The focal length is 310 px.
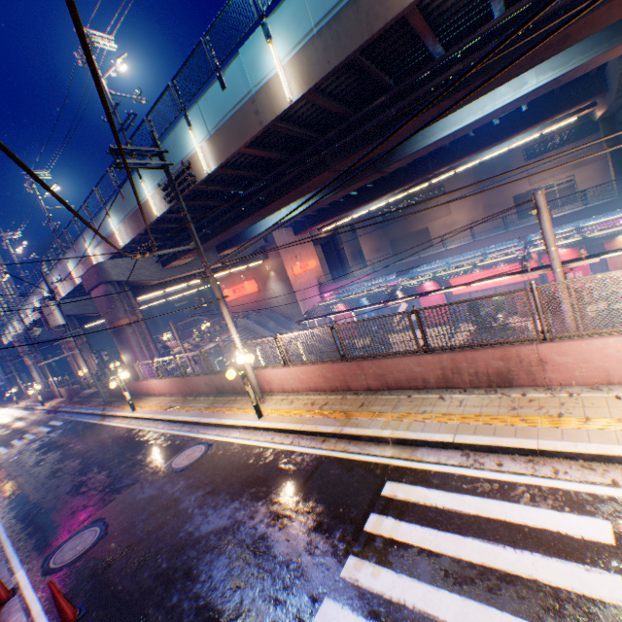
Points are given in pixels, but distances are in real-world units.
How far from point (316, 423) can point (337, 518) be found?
3.20m

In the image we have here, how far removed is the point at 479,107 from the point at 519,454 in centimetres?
1566

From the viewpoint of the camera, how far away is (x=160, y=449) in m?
11.4

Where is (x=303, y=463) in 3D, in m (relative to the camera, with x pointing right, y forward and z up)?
(-0.18, 7.53, -3.68)

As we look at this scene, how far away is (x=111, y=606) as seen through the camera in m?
5.50

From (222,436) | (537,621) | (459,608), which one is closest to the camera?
(537,621)

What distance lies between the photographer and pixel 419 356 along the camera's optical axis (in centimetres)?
810

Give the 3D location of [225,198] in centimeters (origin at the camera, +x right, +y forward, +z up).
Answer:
(-494, 1806, 652)

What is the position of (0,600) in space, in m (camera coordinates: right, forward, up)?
(-6.54, 6.55, -6.09)

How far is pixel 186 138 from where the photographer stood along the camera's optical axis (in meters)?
13.5

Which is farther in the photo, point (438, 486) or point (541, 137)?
point (541, 137)

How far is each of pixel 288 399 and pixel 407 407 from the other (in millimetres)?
4611

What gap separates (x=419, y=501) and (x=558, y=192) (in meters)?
49.5

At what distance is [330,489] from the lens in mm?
6352

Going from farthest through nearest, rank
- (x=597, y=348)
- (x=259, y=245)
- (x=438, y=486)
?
(x=259, y=245) > (x=597, y=348) > (x=438, y=486)

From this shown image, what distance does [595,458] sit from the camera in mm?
4809

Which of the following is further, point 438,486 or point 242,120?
point 242,120

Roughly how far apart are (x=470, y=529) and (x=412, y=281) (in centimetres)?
1707

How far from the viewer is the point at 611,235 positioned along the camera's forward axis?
2205 centimetres

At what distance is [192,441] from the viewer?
36.2ft

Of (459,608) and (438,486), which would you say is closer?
(459,608)

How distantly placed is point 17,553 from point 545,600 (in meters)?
11.8

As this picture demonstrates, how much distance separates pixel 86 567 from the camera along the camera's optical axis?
6719 millimetres
